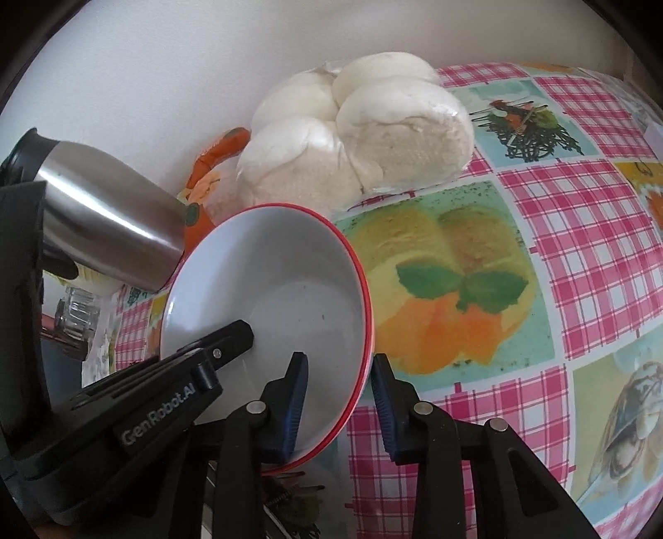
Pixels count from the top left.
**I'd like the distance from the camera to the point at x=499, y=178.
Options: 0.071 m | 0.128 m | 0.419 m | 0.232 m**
0.128 m

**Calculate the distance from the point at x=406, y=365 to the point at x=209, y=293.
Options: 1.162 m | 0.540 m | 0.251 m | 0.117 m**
0.117 m

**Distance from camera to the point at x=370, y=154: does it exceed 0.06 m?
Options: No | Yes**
Yes

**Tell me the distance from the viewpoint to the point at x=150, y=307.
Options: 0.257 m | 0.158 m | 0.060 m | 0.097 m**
0.257 m

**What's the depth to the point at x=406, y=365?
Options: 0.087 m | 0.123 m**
0.123 m

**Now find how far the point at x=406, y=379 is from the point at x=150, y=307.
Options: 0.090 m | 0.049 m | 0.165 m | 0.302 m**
0.302 m

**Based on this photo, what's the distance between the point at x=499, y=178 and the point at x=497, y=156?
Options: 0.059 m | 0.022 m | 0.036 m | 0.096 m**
0.022 m

